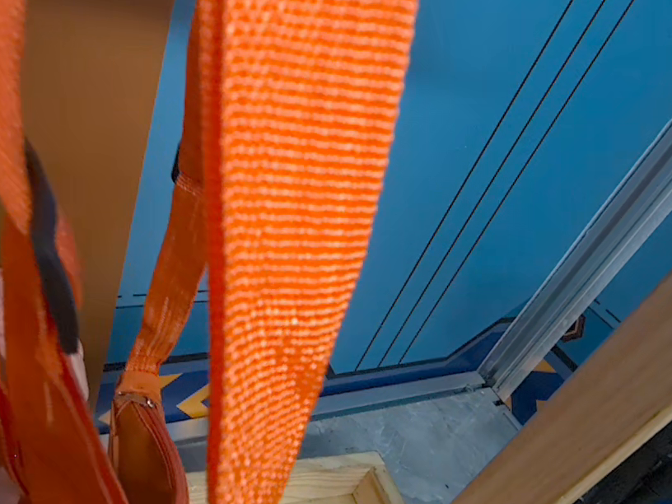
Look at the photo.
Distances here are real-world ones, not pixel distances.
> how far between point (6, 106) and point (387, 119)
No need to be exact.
2 inches
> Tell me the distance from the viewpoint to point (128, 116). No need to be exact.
13 inches
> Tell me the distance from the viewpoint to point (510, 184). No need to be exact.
24 inches
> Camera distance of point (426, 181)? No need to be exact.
21 inches
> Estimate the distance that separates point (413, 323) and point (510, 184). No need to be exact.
7 inches
